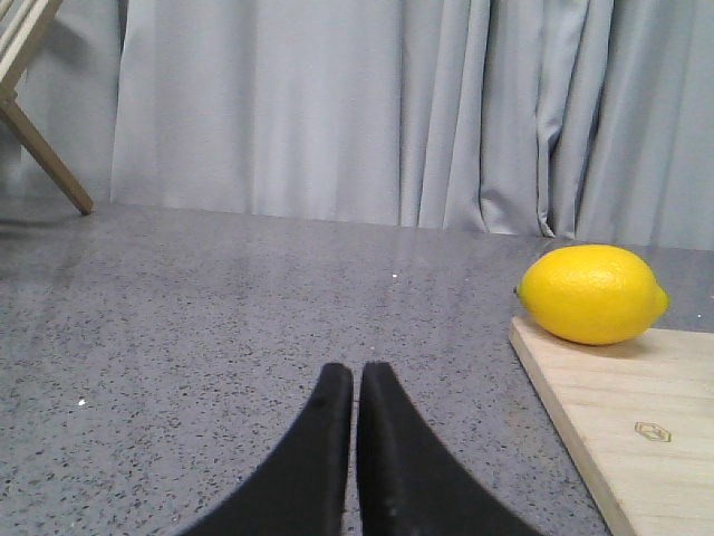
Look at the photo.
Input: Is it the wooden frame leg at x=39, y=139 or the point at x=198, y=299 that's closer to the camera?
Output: The point at x=198, y=299.
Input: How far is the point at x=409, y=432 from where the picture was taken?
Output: 8.5 cm.
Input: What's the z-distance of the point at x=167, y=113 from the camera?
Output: 67.8 cm.
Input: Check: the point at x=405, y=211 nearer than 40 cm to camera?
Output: No.
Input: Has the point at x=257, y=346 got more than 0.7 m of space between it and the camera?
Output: No.
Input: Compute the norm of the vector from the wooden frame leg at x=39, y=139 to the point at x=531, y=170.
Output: 55.3 cm.
